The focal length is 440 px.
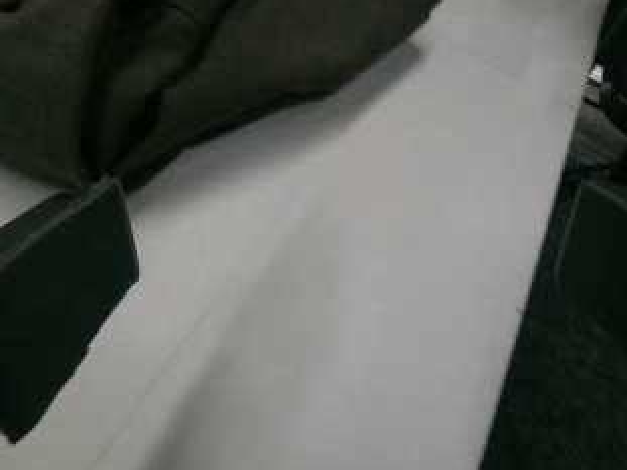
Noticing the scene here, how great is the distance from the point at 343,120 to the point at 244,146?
5.4 cm

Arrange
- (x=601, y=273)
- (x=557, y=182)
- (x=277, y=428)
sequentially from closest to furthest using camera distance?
(x=601, y=273)
(x=277, y=428)
(x=557, y=182)

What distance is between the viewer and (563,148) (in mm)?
244

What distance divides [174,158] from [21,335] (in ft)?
0.453

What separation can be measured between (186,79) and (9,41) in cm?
5.6

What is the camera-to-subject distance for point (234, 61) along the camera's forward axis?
17.3 centimetres

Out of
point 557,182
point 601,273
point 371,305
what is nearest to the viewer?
point 601,273

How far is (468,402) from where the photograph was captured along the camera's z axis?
0.527ft

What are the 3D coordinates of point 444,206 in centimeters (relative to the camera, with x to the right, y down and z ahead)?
(6.2, -1.3, 20.5)

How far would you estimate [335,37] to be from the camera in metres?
0.201

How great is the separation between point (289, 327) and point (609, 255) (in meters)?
0.108

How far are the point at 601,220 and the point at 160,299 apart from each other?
136mm

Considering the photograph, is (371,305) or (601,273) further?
(371,305)

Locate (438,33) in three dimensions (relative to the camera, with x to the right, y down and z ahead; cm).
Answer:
(7.9, -12.7, 27.5)

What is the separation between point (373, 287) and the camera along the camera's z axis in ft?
0.579

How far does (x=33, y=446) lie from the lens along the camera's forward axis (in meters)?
0.128

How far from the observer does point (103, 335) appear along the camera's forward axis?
14.7cm

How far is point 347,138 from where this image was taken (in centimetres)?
21.4

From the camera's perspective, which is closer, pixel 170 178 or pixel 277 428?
pixel 277 428

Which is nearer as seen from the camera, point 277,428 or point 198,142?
point 277,428

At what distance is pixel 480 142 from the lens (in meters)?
0.233

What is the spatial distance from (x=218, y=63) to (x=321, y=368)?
122 millimetres

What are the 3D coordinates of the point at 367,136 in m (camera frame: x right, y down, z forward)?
(0.027, -0.049, 0.218)
